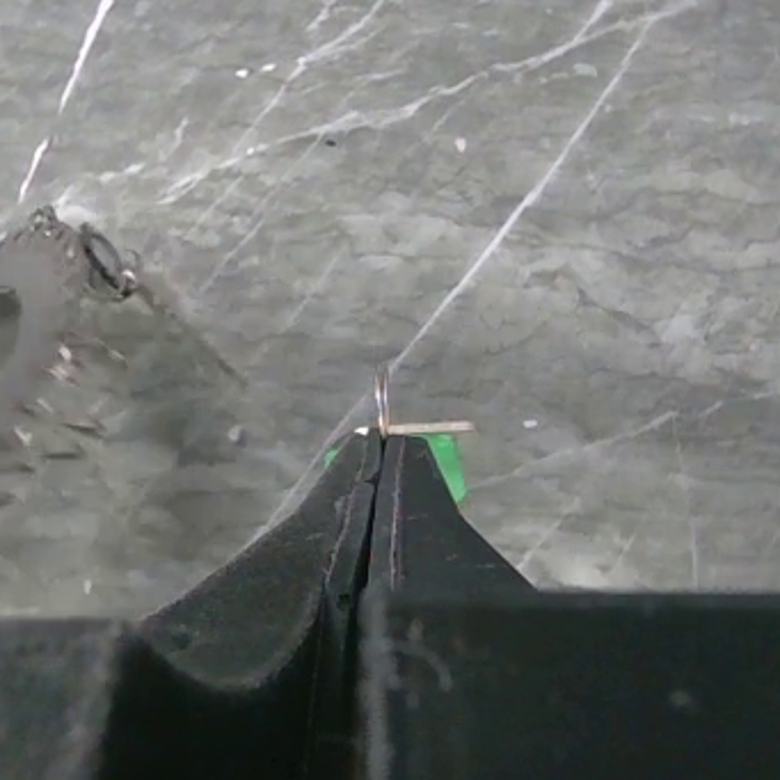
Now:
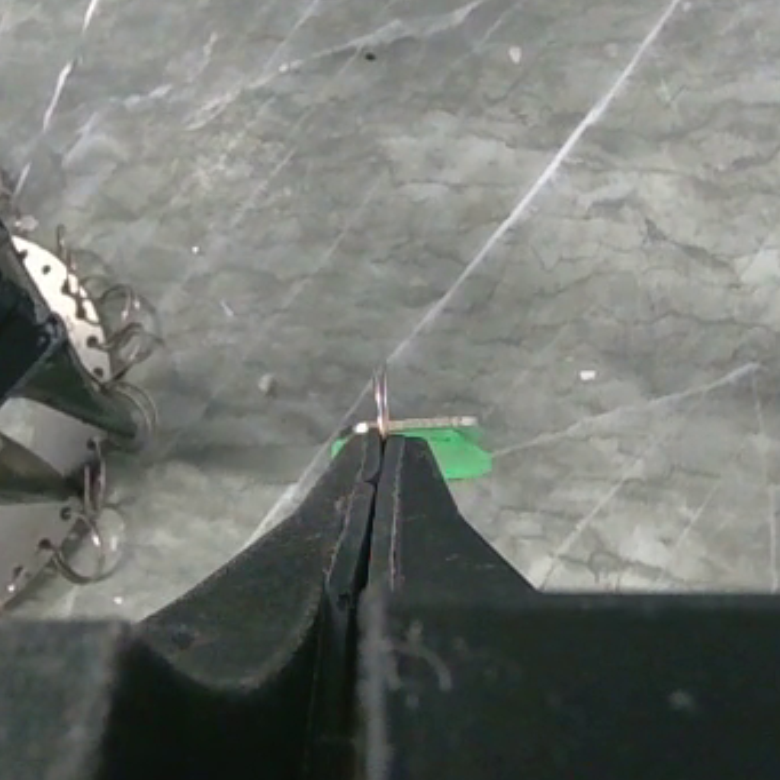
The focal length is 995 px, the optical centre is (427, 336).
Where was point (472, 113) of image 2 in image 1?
[423, 194]
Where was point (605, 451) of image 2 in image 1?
[546, 490]
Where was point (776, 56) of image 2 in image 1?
[684, 152]
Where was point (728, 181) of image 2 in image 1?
[647, 256]
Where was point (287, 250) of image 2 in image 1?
[255, 313]
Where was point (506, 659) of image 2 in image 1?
on the gripper
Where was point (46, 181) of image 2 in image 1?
[22, 248]
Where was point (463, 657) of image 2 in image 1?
on the gripper
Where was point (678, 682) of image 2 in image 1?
on the gripper
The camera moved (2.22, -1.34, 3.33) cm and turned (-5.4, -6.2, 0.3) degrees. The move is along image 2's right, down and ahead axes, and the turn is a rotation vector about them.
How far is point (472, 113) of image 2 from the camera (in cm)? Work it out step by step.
Same point in image 1: (423, 194)
Lens distortion: small
Without the rotation = (423, 194) rotated by (5.4, 6.2, -0.3) degrees = (531, 95)
Parallax in x = 531 - 472 = 59 px
Pixels from centre = 531 - 427 = 104 px
Depth = (focal length × move right - pixels from centre × move ahead) / parallax = (995 × 2.22 - 104 × 3.33) / 59 = (2208.9 - 346.32) / 59 = 1862.58 / 59 = 31.6 cm
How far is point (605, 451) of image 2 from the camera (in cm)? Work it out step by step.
Same point in image 1: (546, 490)
Lens distortion: small
Without the rotation = (546, 490) rotated by (5.4, 6.2, -0.3) degrees = (656, 396)
Parallax in y = 396 - 451 = -55 px
Pixels from centre = 396 - 336 = 60 px
Depth = (focal length × move down - pixels from centre × move ahead) / parallax = (995 × (-1.34) - 60 × 3.33) / (-55) = (-1333.3 - 199.8) / (-55) = -1533.1 / (-55) = 27.9 cm
